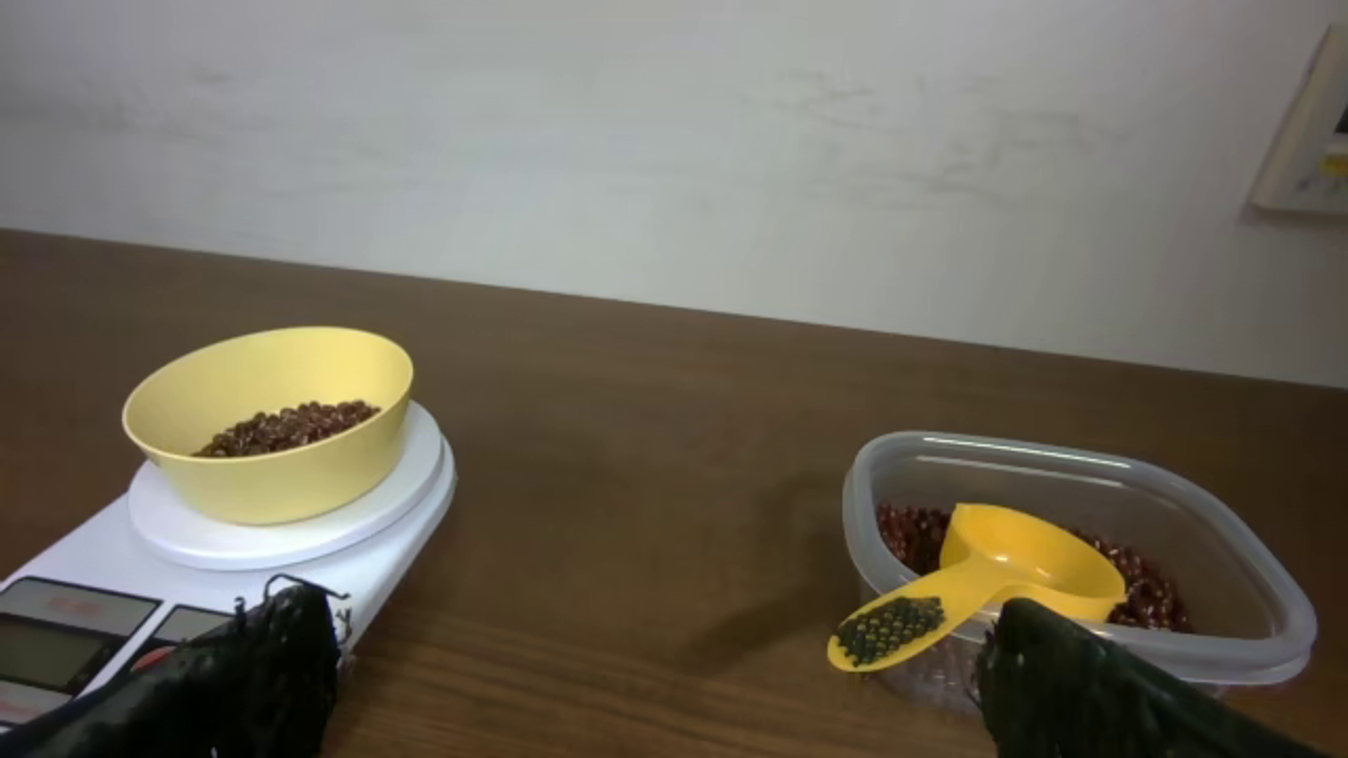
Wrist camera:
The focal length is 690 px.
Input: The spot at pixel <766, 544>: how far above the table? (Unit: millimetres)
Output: 0 mm.
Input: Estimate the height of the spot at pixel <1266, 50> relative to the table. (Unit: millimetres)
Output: 242 mm.
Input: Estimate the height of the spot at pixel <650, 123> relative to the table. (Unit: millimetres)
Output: 160 mm.
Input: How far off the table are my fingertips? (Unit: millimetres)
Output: 175 mm.
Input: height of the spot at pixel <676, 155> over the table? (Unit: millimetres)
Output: 137 mm.
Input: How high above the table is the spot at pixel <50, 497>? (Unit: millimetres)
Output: 0 mm.
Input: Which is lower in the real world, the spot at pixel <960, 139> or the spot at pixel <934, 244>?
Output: The spot at pixel <934, 244>.
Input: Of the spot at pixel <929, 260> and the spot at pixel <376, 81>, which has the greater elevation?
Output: The spot at pixel <376, 81>.
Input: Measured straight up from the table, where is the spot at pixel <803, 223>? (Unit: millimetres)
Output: 90 mm.
